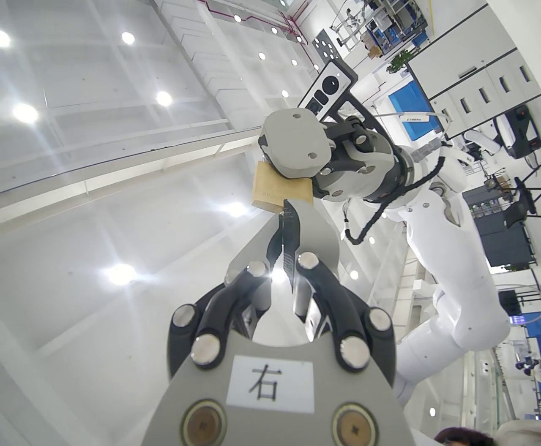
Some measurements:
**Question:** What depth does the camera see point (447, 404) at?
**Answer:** Approximately 335.6 cm

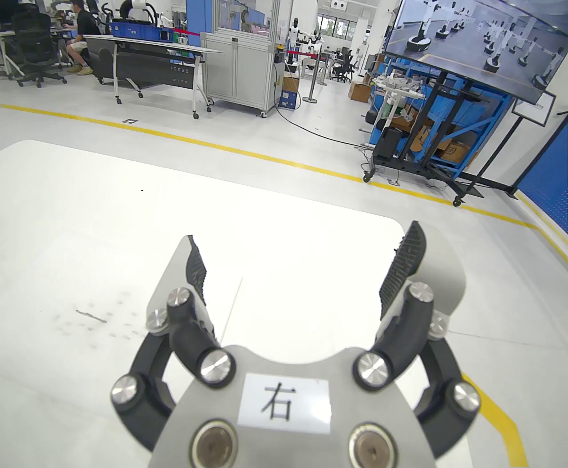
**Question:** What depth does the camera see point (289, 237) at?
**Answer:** Approximately 40.5 cm

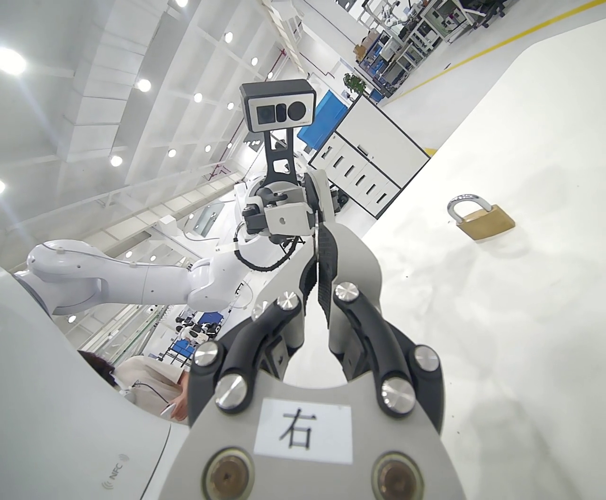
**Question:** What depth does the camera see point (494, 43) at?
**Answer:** Approximately 236.3 cm

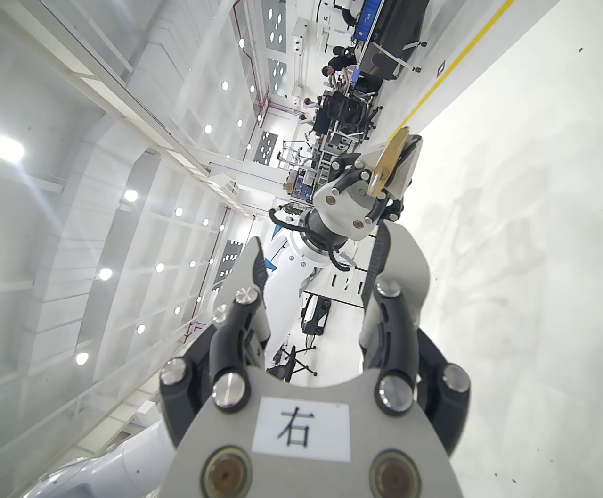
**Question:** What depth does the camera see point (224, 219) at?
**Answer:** Approximately 647.0 cm

